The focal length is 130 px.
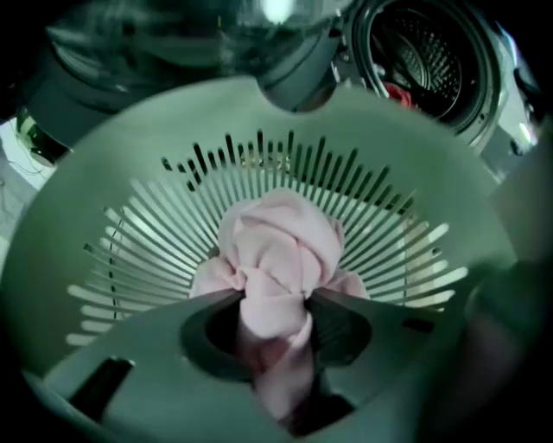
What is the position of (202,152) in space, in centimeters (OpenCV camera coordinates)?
(-9.2, -8.6, 14.1)

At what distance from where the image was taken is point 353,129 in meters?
0.118

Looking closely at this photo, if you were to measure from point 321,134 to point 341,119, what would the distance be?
29 mm

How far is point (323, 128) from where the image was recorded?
5.19 inches

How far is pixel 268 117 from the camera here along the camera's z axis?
0.136 m

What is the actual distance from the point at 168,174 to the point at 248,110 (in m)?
0.125

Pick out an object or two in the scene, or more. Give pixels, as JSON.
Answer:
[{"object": "pink garment", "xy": [276, 252]}]

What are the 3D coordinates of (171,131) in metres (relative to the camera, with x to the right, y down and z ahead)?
(-0.110, -0.094, 0.100)

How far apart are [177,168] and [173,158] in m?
0.014

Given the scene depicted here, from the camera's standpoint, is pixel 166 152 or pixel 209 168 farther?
pixel 209 168

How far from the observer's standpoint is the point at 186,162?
0.136 meters

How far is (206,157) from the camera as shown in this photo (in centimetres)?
14.8

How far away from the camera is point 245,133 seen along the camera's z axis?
0.479 ft

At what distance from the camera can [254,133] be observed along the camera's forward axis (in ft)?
0.486

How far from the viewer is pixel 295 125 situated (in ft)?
0.456
